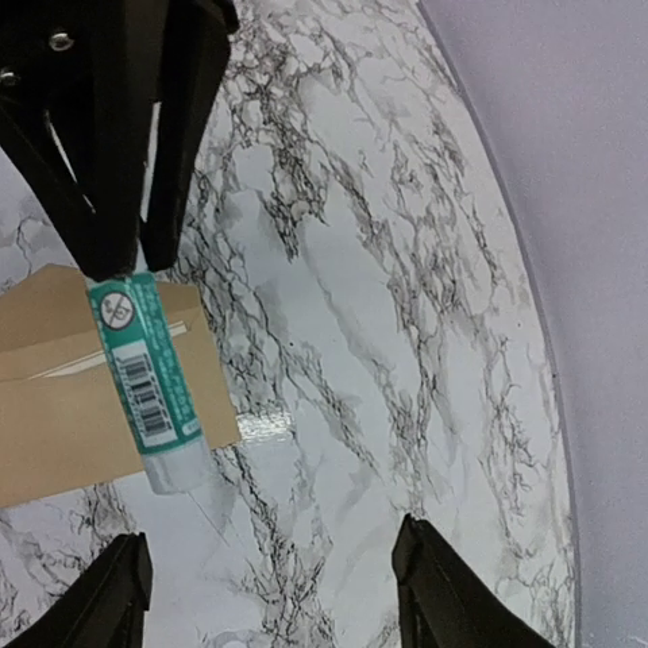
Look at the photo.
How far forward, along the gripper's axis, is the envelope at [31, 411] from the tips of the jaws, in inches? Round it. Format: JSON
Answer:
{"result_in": 7}
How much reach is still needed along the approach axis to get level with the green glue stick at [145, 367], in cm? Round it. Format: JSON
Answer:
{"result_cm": 4}
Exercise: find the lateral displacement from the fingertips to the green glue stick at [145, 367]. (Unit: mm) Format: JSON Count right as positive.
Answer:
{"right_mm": -31}
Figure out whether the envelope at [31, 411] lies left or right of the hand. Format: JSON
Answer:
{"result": "left"}
